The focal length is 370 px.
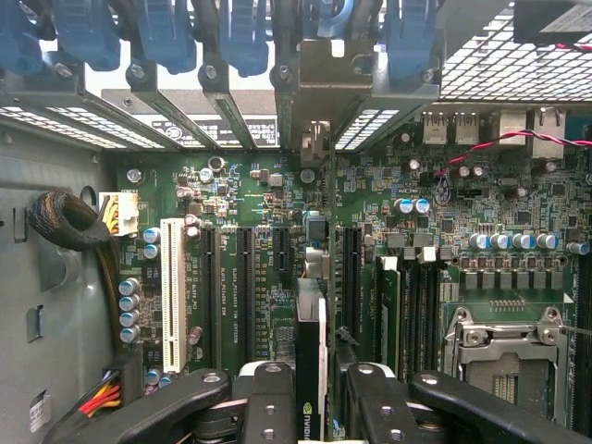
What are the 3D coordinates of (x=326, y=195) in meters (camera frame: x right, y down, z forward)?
(0.018, -0.018, 0.212)

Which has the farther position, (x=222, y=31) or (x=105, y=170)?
(x=105, y=170)

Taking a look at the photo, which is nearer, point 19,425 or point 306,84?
point 306,84

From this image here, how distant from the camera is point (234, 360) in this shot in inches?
8.46

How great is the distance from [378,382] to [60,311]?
15.1cm

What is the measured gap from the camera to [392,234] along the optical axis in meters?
0.213

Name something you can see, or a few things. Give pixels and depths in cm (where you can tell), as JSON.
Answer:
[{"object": "motherboard", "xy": [231, 199], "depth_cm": 21.2}, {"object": "gpu", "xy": [312, 357]}]

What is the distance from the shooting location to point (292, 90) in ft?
0.341

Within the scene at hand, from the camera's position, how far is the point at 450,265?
216mm

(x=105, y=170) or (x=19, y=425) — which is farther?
(x=105, y=170)

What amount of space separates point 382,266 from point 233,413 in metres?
0.131

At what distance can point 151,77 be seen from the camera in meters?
0.101

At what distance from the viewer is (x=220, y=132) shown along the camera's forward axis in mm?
179

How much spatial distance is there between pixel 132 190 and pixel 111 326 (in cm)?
8.0

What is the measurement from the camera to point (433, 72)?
0.102 m

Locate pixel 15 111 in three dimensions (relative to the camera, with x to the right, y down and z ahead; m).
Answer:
(-0.093, -0.038, 0.119)

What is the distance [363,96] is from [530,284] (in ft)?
0.580

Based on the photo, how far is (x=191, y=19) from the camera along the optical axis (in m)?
0.091
